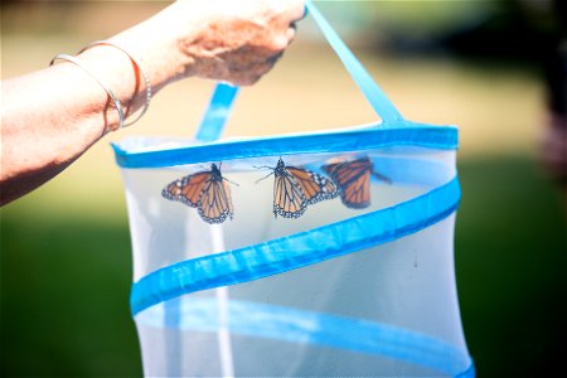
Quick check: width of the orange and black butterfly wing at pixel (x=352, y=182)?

Around 0.030 meters

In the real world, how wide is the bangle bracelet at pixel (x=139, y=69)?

Around 0.068 meters

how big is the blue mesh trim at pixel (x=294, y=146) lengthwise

Around 0.274 meters

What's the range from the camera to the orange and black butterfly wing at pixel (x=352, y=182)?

Around 1.063 meters

